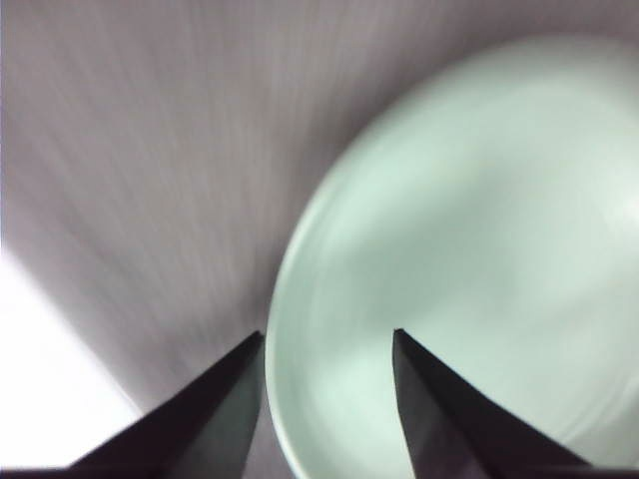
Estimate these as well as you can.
Q: Which is the more faraway one, the surface at [391, 444] or the surface at [413, 403]?
[A] the surface at [391, 444] [B] the surface at [413, 403]
A: A
Q: How much is the distance from the surface at [391, 444] to the surface at [407, 199]?
[A] 10 cm [B] 5 cm [C] 20 cm
A: A
Q: Is the surface at [95, 379] in front of the surface at [60, 98], as seen from the camera?
[A] No [B] Yes
A: A
Q: Depth reading at the surface at [187, 40]?
[A] 27 cm [B] 15 cm
A: B
